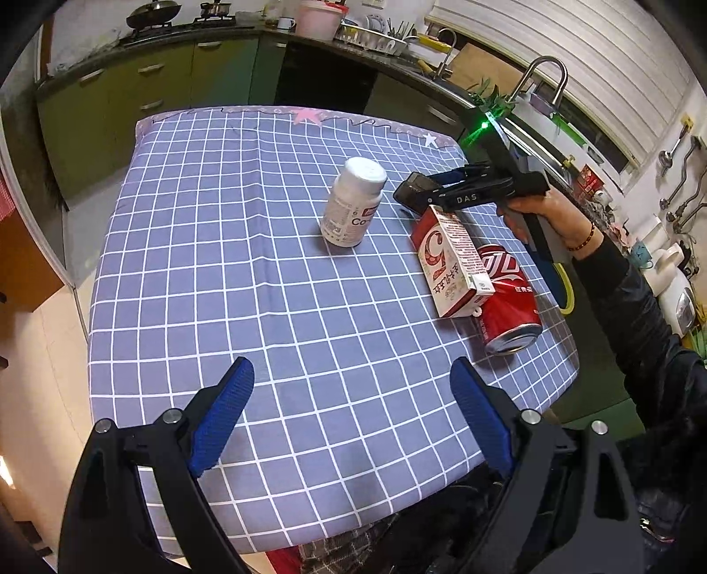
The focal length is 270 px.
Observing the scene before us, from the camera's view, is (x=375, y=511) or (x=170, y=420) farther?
(x=375, y=511)

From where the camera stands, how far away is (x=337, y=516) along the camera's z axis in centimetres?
13.9

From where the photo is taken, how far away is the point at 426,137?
487 millimetres

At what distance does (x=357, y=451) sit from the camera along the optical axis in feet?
0.56

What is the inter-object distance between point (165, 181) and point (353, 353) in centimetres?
28.4

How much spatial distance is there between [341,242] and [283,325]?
0.338 feet

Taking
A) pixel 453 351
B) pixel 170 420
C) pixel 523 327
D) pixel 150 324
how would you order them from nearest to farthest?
pixel 170 420 → pixel 150 324 → pixel 523 327 → pixel 453 351

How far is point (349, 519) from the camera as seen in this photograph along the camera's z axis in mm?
140

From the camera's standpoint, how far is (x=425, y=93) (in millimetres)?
730

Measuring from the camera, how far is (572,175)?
83.2 centimetres

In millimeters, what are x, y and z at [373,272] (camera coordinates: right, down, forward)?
(21, -16, 265)

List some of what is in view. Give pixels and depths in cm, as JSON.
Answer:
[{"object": "sink counter", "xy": [536, 131], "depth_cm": 91.1}, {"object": "container", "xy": [408, 194], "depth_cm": 33.2}, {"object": "red soda can", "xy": [508, 300], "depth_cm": 23.4}, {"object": "white pill bottle", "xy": [353, 203], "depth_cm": 22.5}]

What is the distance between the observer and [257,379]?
17.9 centimetres

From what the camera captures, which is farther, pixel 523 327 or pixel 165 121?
pixel 165 121

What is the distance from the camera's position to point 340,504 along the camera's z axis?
145 millimetres

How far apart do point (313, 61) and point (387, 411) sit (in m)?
1.35

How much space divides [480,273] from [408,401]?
0.13 metres

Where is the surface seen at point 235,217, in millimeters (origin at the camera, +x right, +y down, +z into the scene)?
(-116, -72, 250)
